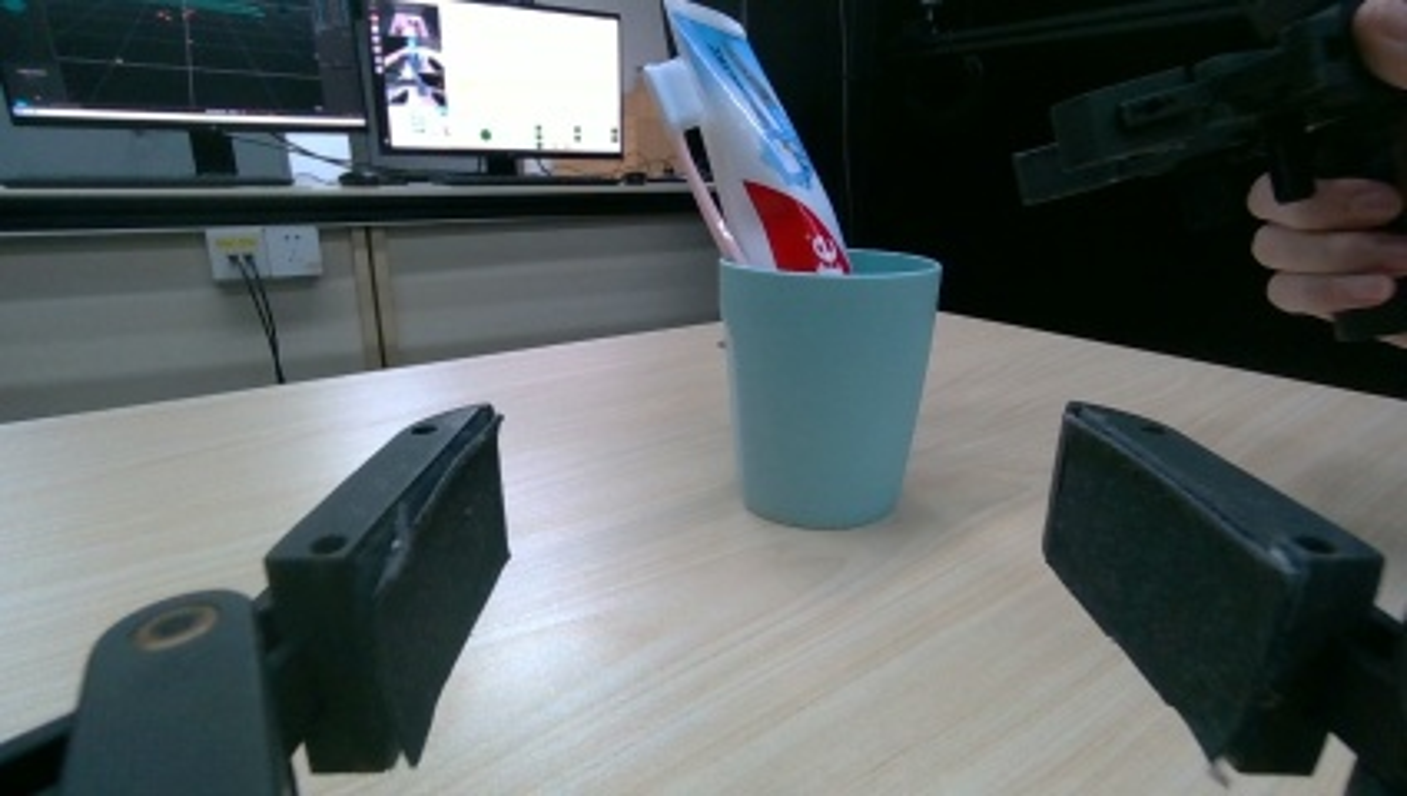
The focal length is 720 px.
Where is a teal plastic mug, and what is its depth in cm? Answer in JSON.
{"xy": [827, 333], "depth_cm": 25.1}
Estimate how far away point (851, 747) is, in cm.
17.7
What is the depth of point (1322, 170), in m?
0.270
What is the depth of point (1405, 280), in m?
0.263
